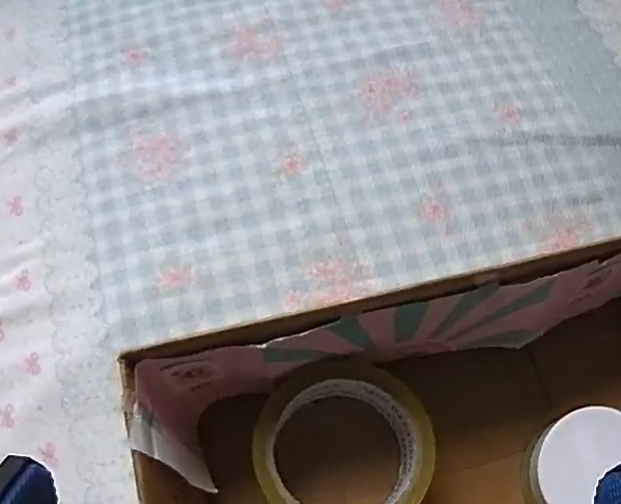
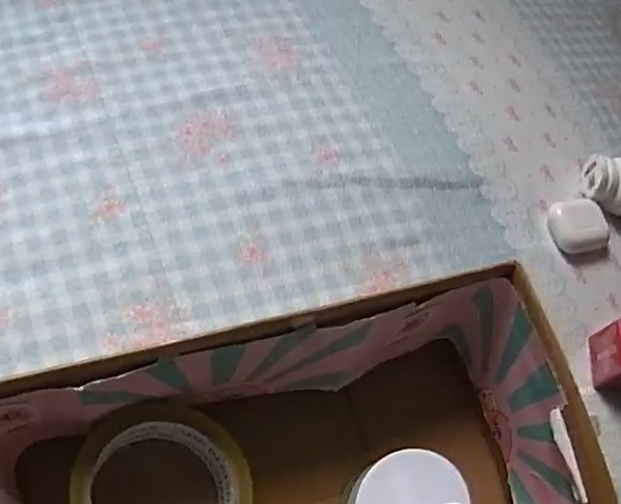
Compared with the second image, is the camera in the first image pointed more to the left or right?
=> Left.
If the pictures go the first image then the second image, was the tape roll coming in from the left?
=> No.
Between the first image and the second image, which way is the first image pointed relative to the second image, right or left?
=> Left.
